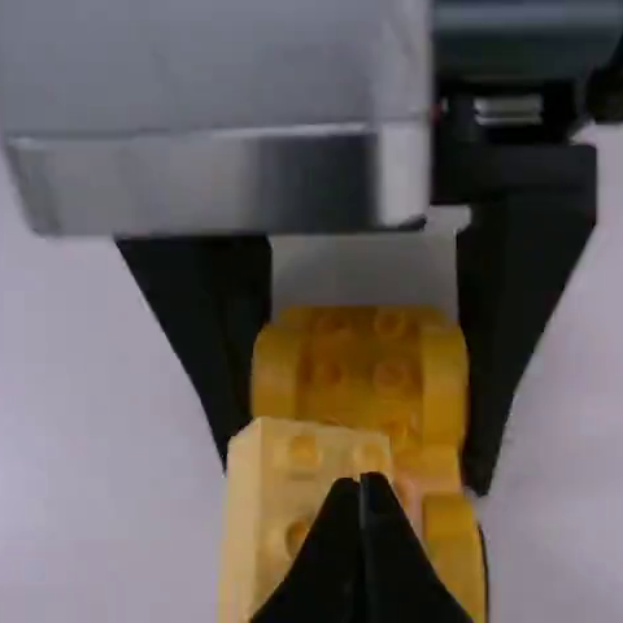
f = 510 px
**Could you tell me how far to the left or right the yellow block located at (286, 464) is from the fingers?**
Left by 15 mm.

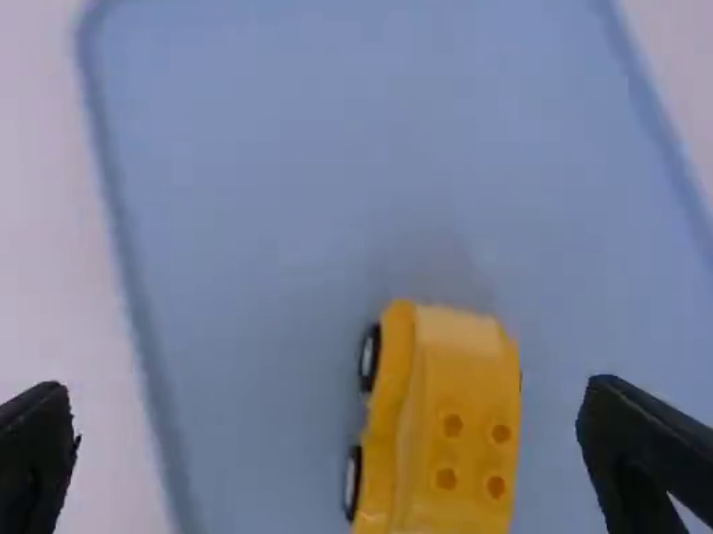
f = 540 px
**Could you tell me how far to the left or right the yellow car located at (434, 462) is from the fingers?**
Right by 31 mm.

